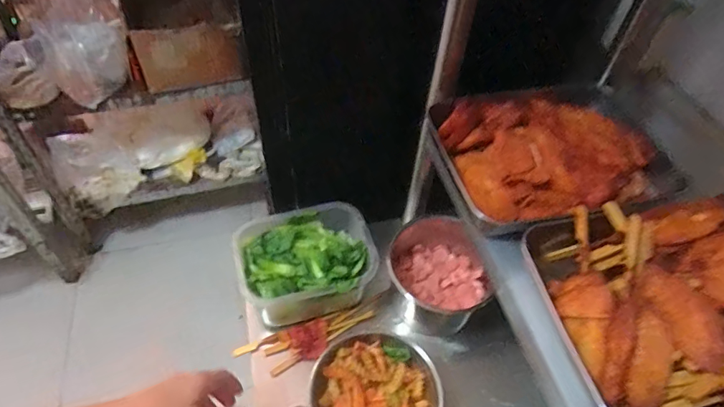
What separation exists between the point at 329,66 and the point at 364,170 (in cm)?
28.8

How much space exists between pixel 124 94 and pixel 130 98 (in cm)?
2.0

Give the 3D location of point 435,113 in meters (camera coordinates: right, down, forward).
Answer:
(0.092, -0.113, 0.571)

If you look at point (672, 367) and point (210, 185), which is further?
point (210, 185)

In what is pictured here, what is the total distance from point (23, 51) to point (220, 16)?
0.462m

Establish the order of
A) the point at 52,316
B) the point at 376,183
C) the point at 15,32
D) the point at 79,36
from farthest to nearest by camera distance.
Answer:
the point at 52,316, the point at 15,32, the point at 79,36, the point at 376,183

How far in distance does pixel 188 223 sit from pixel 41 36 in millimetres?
744

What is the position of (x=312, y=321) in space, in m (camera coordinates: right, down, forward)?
(-0.071, 0.172, 0.661)

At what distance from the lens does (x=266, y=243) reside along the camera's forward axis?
654 millimetres

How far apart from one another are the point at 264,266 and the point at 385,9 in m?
0.415

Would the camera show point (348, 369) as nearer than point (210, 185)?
Yes

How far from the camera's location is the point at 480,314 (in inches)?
26.51

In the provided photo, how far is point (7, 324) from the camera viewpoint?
1.569 metres

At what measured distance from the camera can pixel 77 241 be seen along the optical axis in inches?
63.43

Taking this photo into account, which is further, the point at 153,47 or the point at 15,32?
the point at 15,32

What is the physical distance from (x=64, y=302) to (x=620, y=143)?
176.2cm

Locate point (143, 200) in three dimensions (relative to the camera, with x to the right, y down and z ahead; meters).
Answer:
(-0.725, -0.011, 1.509)

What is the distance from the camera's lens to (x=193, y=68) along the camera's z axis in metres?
1.241

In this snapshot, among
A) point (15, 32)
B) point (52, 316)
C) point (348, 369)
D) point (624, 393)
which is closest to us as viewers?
point (624, 393)

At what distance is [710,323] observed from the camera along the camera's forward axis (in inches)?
13.85

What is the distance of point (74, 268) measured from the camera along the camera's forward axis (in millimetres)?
1579

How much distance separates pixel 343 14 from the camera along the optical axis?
0.646 m

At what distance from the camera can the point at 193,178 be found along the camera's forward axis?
1.548 meters
